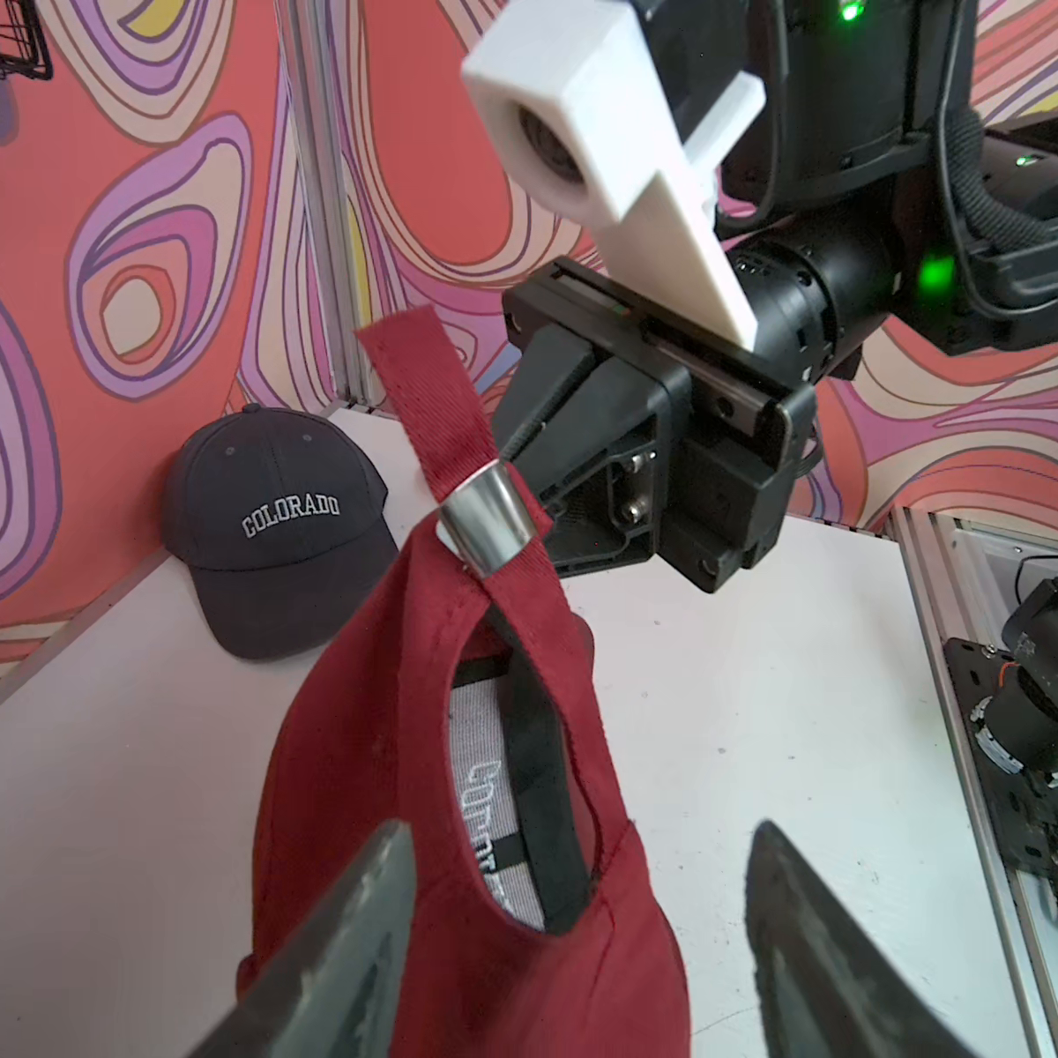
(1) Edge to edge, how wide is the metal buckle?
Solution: 20 mm.
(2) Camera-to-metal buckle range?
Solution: 141 mm.
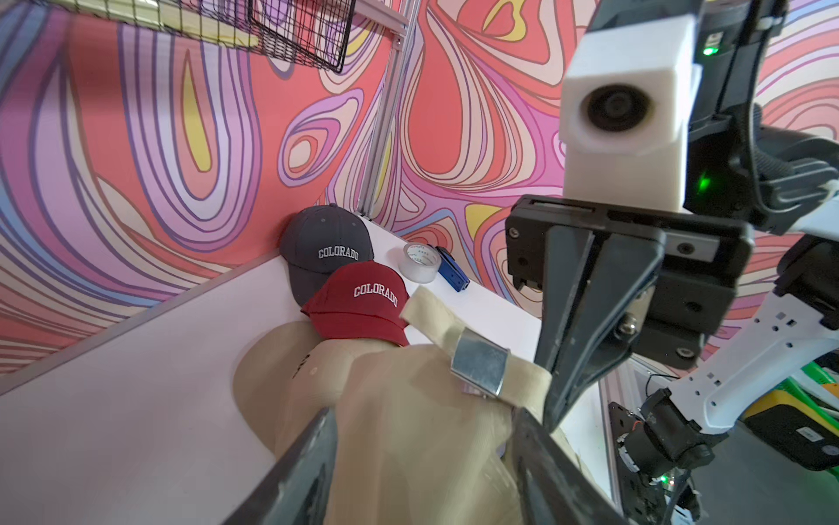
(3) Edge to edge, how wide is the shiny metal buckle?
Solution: 20 mm.
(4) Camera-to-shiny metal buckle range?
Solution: 109 mm.
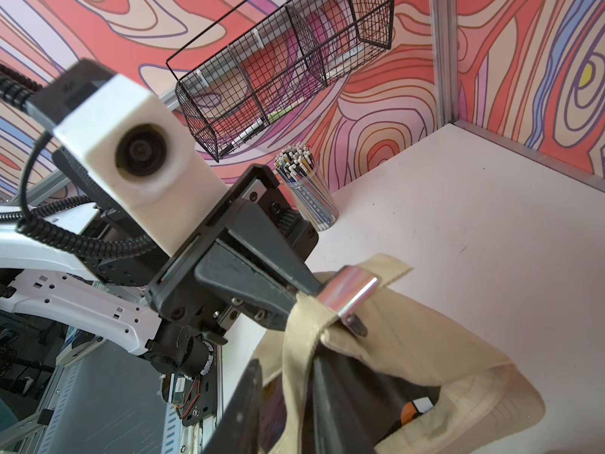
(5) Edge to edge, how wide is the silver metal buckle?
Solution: 20 mm.
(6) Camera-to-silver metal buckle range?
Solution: 99 mm.
